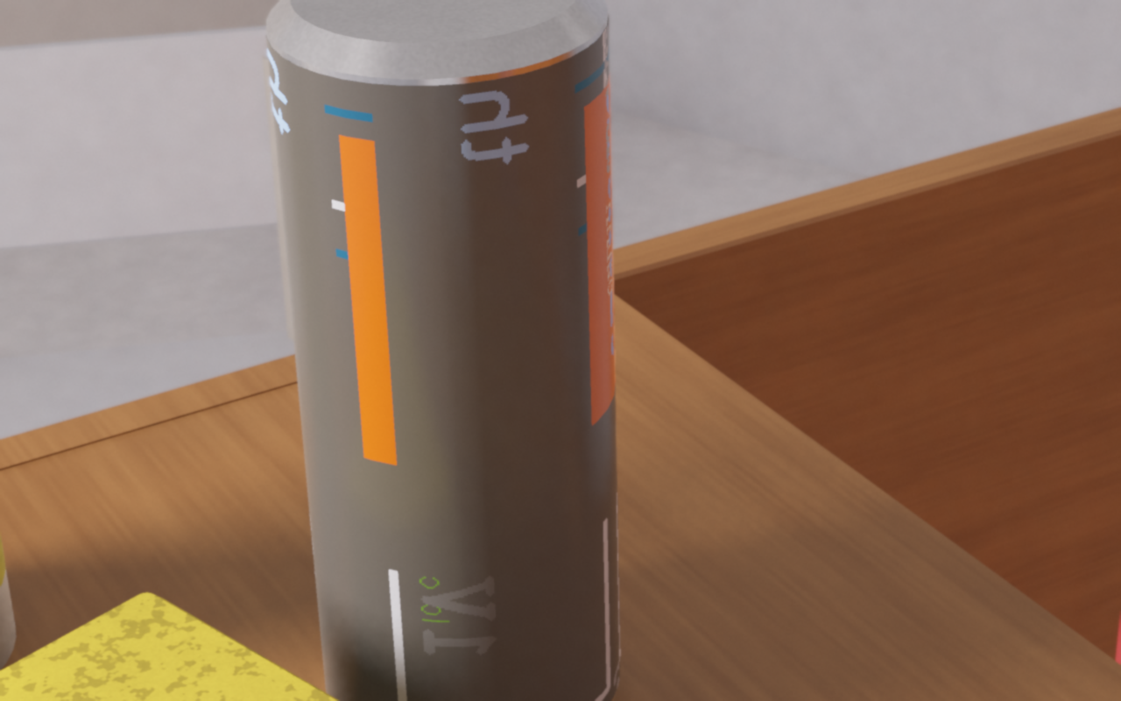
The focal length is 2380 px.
(1) What is the distance between the spot at column 983, row 388 and the spot at column 617, row 257, measured point to point, in centimetres? Return JSON.
Solution: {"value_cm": 13.1}
(2) How far do you reckon the spot at column 616, row 138 is from the spot at column 877, row 557, in centimetres? Return JSON.
Solution: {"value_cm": 406.9}
(3) I need to know which is nearer the camera, the spot at column 617, row 257 or the spot at column 1101, row 425. Return JSON.
Solution: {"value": "spot at column 617, row 257"}
(4) How far is the spot at column 983, row 388 from me, looking through this camera, in centimetres? Return JSON.
Solution: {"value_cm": 65.9}
